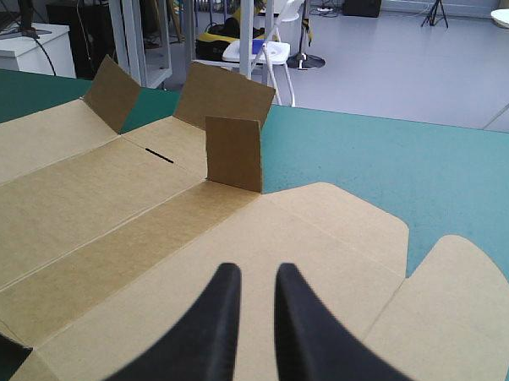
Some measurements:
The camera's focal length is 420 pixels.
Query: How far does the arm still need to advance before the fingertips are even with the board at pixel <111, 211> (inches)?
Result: Approximately 13.2 in
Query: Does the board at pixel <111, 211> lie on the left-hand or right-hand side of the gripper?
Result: Left
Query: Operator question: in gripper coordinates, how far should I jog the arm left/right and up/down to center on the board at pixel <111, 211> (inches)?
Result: Left by 6.5 in, then down by 5.0 in
